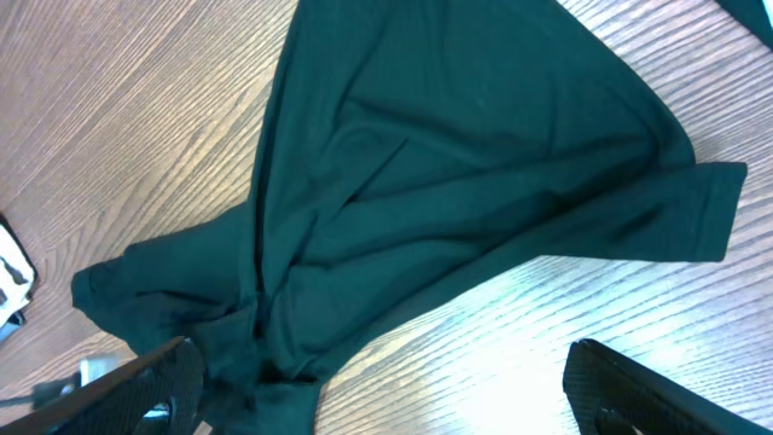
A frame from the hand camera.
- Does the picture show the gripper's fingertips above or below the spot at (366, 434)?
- above
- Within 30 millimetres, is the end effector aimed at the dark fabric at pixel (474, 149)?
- no
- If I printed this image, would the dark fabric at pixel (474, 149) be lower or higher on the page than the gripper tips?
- higher
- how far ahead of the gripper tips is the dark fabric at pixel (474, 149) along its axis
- 24.1 centimetres
